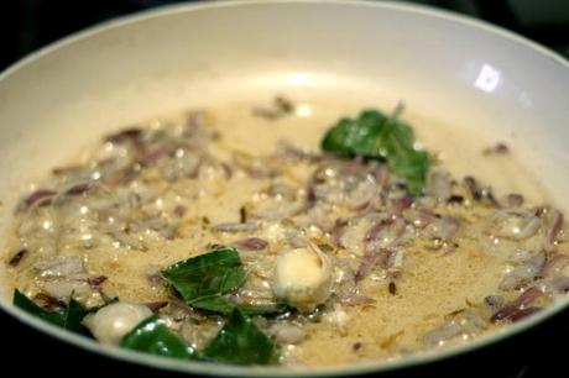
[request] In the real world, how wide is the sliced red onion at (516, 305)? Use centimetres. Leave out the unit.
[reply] 0.7
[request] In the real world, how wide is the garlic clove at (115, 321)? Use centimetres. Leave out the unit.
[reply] 1.3
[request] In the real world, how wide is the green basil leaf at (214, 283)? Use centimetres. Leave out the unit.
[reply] 2.5
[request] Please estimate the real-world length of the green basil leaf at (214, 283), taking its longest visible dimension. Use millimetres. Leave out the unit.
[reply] 47
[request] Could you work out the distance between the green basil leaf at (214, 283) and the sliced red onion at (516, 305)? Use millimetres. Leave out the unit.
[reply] 114
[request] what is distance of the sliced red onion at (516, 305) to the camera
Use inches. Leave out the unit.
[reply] 18.5
